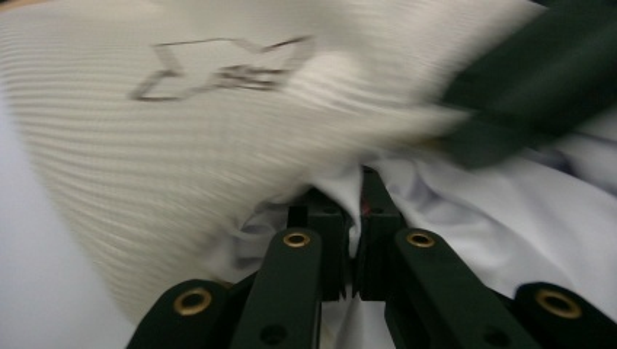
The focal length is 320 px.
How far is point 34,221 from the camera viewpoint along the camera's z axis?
0.598 feet

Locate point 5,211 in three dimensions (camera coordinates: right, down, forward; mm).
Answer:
(-179, 22, 185)

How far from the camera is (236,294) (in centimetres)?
6.2

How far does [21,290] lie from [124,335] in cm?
6.3

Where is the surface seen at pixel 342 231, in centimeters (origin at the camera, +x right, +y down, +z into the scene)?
(0.8, 1.4, 7.9)

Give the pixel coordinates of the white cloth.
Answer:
(466, 217)

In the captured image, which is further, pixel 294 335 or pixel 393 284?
pixel 393 284

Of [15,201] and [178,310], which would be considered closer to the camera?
[178,310]

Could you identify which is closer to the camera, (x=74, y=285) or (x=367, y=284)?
(x=367, y=284)

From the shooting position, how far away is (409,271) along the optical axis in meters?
0.062

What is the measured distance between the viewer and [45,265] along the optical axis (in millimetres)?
171

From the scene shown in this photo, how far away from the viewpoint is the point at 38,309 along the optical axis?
0.161 m

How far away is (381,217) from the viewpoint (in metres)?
0.076

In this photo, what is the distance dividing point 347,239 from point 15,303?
0.188m

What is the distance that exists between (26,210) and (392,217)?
21.7 centimetres

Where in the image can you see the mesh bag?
(182, 144)

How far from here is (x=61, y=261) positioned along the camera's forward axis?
0.173 meters

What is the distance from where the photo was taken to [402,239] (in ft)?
0.229

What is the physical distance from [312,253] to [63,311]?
0.548 ft
